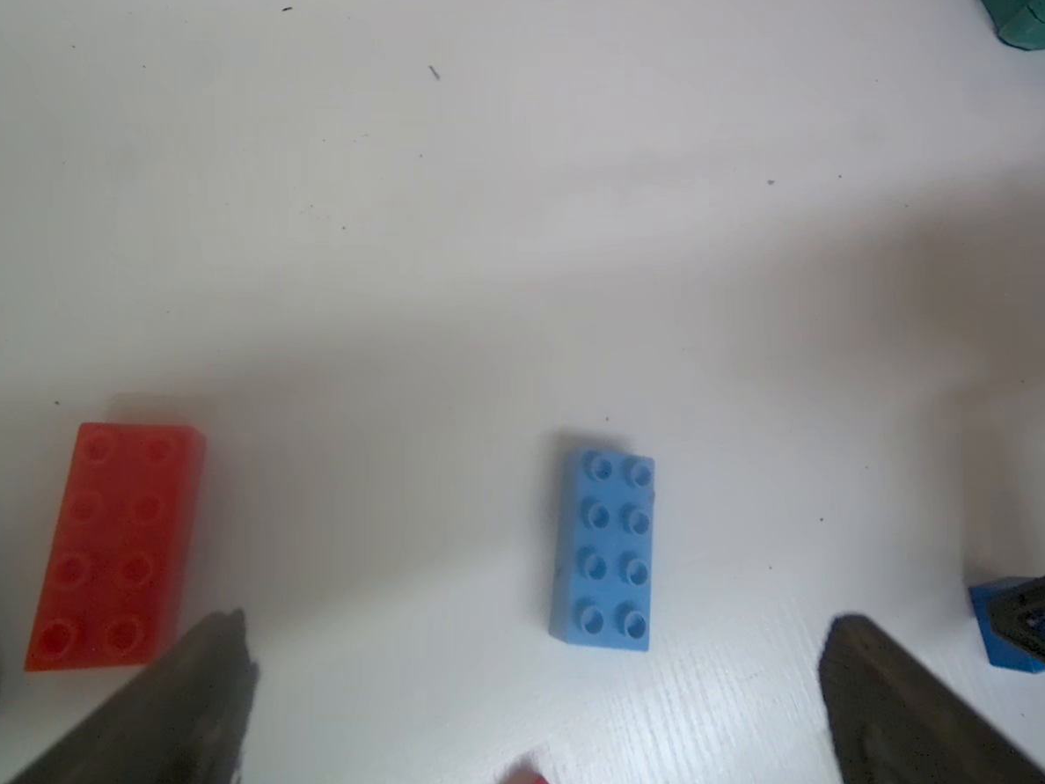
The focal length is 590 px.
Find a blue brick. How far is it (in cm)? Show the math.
Location: (602, 586)
Edge pixels: (557, 545), (651, 552)
Apparent size = √((651 − 557)² + (552 − 545)²) = 94 px
Physical size ≈ 3.5 cm
Depth = focal length × physical size ÷ apparent size = 590 × 3.5 ÷ 94 = 22.0 cm
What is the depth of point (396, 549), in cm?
21.1
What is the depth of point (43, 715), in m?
0.173
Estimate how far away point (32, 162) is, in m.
0.217
